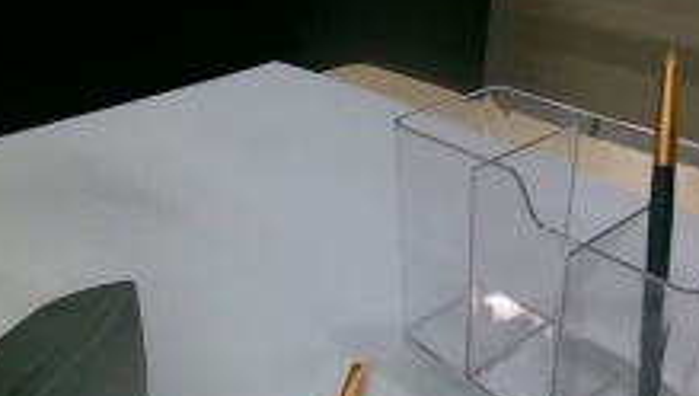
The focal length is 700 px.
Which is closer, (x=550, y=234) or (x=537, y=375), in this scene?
(x=550, y=234)

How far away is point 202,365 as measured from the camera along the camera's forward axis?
0.967ft

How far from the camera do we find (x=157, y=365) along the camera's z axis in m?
0.30

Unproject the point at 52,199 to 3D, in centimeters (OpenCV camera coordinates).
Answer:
(-18.3, 0.2, 44.5)

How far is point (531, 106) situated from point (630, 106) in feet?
4.76

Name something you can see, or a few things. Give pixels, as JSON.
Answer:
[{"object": "clear plastic organizer", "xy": [595, 298]}]

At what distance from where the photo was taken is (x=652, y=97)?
1541 mm

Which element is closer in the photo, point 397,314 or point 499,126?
point 499,126

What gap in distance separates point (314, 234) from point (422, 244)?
0.419 ft

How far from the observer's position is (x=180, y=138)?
52.4 centimetres

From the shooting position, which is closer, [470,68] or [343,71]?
[343,71]

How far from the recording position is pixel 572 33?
5.418 ft

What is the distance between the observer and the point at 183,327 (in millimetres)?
320

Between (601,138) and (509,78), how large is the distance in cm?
165.5

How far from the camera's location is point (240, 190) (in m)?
0.44

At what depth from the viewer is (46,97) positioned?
0.91 metres

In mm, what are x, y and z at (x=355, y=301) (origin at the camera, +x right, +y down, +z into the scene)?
(3, 50, 330)

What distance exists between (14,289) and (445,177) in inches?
9.34
